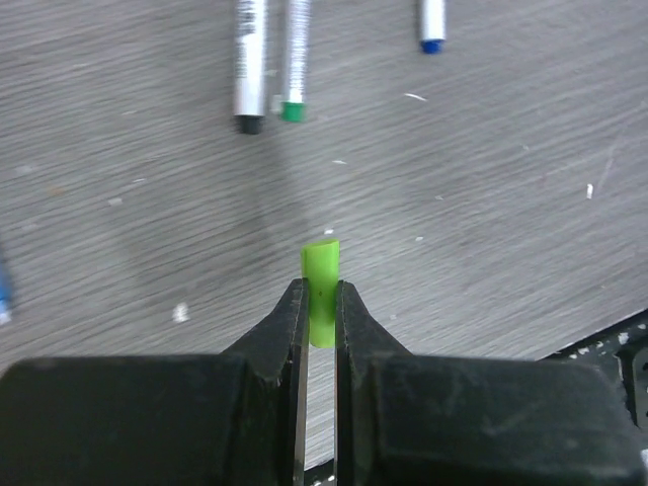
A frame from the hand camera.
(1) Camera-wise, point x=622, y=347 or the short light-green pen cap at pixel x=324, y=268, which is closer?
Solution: the short light-green pen cap at pixel x=324, y=268
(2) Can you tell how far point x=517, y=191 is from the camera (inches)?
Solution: 9 inches
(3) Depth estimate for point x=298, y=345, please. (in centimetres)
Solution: 10 centimetres
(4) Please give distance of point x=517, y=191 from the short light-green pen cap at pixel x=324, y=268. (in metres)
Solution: 0.14 metres
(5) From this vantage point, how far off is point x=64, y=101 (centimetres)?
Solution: 15 centimetres
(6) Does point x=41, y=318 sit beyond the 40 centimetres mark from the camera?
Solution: no
